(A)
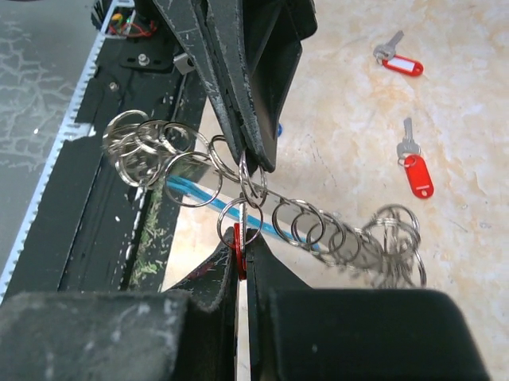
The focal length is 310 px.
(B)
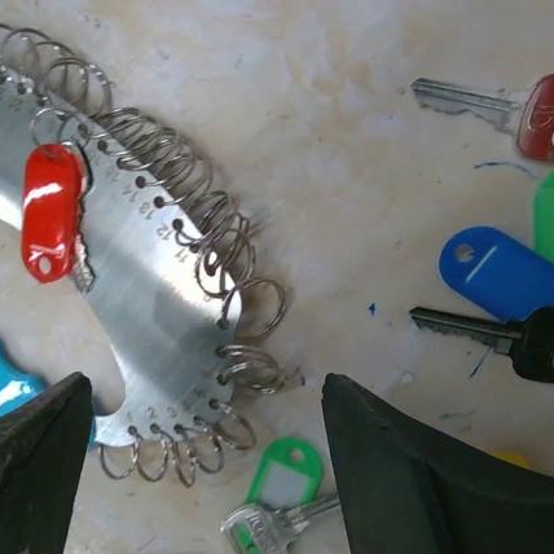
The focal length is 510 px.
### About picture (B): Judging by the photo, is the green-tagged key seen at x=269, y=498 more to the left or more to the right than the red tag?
Right.

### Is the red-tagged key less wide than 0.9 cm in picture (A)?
No.

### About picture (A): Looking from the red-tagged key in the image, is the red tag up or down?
Up.

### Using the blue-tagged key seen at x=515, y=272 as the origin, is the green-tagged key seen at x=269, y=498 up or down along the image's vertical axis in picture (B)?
Down.

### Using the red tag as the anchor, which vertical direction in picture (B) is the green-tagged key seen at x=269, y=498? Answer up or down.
Down.

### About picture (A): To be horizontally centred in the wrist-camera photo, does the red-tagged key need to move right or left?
Left.

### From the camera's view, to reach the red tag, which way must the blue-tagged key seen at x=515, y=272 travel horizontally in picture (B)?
Left.

